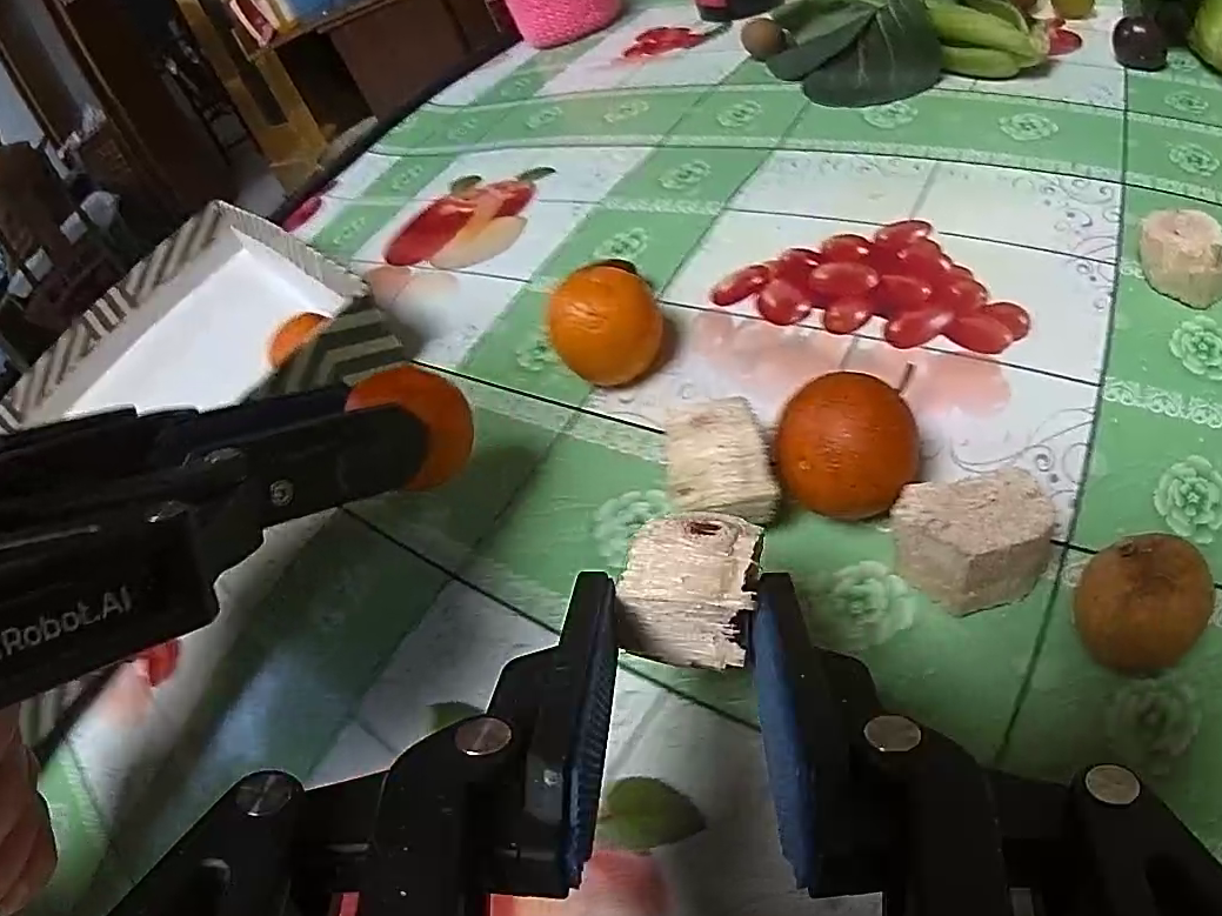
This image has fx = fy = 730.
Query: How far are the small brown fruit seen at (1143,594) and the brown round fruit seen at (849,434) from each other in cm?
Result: Close to 6.6 cm.
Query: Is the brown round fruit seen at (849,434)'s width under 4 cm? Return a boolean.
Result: True
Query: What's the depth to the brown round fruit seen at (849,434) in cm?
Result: I'd say 14.2 cm.
